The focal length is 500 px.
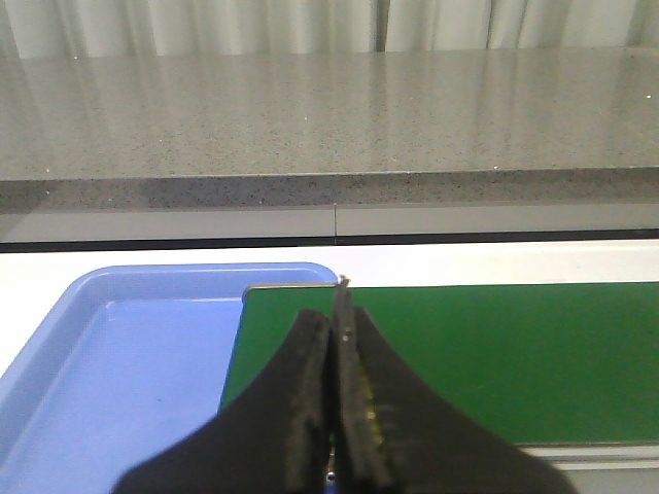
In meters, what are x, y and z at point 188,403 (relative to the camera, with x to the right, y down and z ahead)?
(-0.112, 0.143, 0.403)

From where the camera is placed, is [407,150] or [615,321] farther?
[407,150]

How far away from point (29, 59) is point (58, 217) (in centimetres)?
74.1

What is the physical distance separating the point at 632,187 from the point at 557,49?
25.17 inches

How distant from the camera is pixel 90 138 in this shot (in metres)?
0.673

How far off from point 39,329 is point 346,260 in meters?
0.309

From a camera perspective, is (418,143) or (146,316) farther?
(418,143)

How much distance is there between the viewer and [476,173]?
0.563m

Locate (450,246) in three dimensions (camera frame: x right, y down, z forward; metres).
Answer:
(0.143, 0.027, 0.600)

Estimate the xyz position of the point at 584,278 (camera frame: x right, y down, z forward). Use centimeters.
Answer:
(26.9, 5.7, 53.9)

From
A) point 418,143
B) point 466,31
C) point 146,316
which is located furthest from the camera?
point 466,31

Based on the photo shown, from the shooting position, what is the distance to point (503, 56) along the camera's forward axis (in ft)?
3.479

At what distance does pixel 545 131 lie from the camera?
26.02 inches

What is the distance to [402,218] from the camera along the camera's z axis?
60.0cm

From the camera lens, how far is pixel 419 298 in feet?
1.338

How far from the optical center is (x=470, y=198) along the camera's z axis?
0.580 meters

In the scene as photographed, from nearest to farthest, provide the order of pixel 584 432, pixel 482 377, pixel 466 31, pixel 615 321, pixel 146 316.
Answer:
pixel 584 432, pixel 482 377, pixel 615 321, pixel 146 316, pixel 466 31

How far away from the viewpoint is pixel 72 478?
0.350 metres

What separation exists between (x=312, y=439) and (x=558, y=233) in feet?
1.991

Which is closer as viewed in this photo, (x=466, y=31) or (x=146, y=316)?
(x=146, y=316)

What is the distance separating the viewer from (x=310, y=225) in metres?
0.599

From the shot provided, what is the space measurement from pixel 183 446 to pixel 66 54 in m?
1.274

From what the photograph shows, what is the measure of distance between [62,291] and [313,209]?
28.1 cm
